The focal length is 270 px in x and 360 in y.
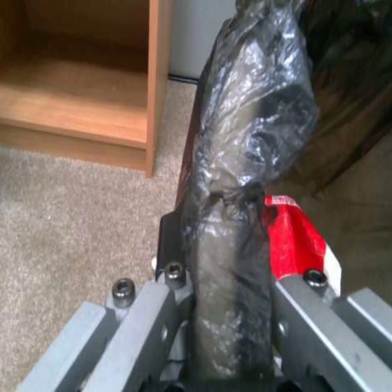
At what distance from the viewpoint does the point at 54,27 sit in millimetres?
671

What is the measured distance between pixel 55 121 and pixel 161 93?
215 mm

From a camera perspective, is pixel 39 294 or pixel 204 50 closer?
pixel 39 294

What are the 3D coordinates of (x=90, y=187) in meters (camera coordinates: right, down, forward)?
(-0.208, -0.012, 0.521)

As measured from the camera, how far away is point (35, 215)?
1.534ft

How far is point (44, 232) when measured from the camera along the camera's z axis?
0.454 m

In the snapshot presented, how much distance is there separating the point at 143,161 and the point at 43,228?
0.690ft

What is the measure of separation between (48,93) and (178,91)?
32.9cm

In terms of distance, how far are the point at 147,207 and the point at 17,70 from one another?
0.380 meters

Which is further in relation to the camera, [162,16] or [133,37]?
[133,37]

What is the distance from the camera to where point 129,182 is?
54.3 cm

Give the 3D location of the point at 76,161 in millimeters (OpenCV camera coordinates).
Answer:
(-251, -55, 552)

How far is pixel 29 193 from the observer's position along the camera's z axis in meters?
0.488

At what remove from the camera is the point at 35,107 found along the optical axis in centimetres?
51.6

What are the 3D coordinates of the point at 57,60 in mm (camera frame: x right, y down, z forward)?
(-325, -240, 613)

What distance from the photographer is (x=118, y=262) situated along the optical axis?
45.0 cm

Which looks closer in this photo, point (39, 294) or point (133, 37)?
point (39, 294)

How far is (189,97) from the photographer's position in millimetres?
728

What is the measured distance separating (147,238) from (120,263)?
0.192 feet

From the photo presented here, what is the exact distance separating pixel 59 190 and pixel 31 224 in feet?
0.233

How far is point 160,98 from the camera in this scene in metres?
0.557
